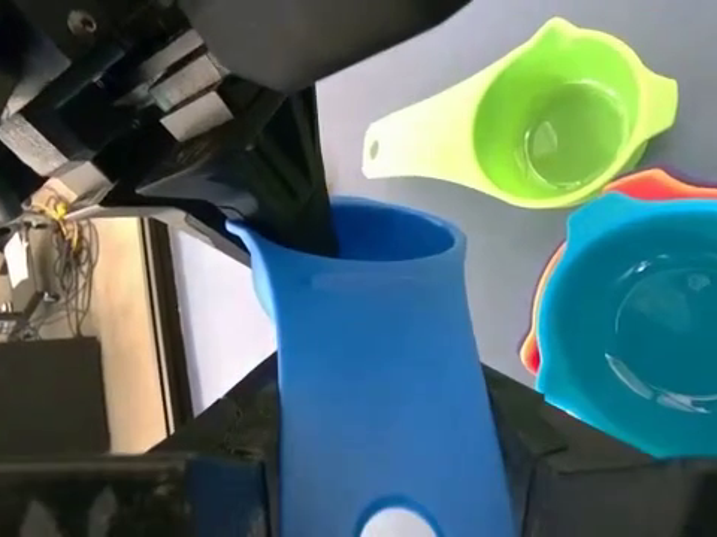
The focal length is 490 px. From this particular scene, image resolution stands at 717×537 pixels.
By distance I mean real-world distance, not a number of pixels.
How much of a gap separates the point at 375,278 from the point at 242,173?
40mm

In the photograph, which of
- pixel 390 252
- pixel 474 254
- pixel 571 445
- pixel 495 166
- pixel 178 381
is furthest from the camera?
pixel 178 381

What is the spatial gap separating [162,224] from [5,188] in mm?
293

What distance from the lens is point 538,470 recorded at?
0.193ft

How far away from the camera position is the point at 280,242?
4.95 inches

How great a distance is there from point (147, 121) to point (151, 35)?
0.030 m

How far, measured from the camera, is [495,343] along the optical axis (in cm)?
22.8

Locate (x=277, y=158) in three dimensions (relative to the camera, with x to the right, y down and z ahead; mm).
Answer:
(-21, -28, 122)

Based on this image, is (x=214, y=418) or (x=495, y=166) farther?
(x=495, y=166)

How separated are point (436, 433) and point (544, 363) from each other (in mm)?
87

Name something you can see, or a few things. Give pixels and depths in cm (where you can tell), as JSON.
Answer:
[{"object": "green cup", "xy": [572, 126], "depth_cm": 20.4}, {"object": "bowl", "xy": [381, 328], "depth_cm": 8.6}, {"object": "teal cup", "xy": [677, 319]}]

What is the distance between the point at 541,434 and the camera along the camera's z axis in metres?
0.065

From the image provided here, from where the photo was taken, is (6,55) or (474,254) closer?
(6,55)

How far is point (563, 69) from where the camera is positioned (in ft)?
0.646

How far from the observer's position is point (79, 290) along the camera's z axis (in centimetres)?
263.0

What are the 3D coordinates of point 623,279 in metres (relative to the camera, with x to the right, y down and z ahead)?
(0.083, 0.004, 0.157)

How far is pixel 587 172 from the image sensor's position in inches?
7.81

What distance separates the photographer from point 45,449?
82.71 inches
